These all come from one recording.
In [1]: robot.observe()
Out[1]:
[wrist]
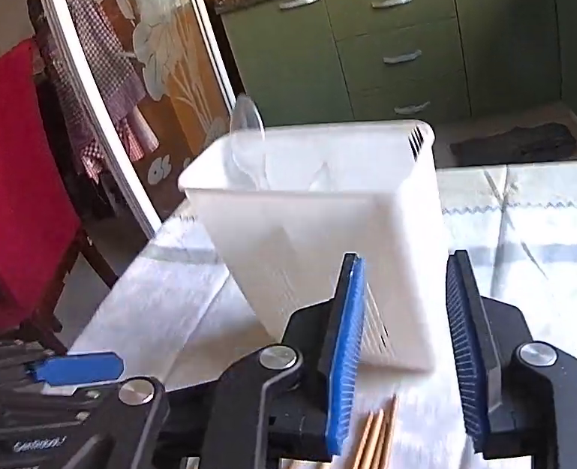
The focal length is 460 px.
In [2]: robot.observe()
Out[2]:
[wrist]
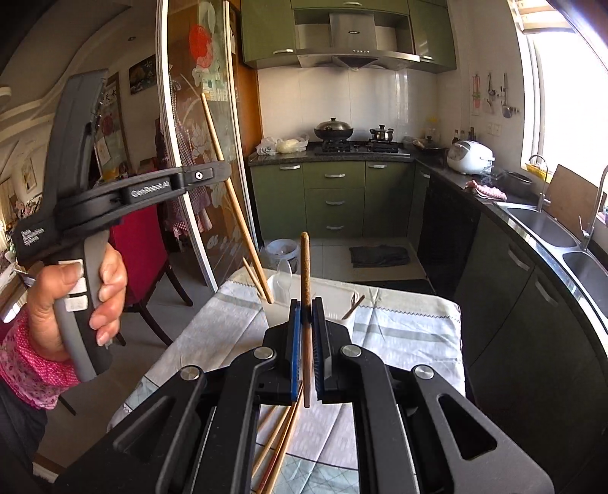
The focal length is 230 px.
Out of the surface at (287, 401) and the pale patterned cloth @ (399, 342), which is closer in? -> the surface at (287, 401)
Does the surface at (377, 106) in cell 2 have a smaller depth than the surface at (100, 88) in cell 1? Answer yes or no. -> no
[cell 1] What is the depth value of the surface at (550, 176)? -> approx. 39.2 cm
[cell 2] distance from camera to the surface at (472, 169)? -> approx. 108.5 cm
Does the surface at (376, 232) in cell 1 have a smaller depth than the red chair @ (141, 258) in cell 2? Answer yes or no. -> yes
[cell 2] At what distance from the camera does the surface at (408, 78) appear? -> approx. 158.0 cm
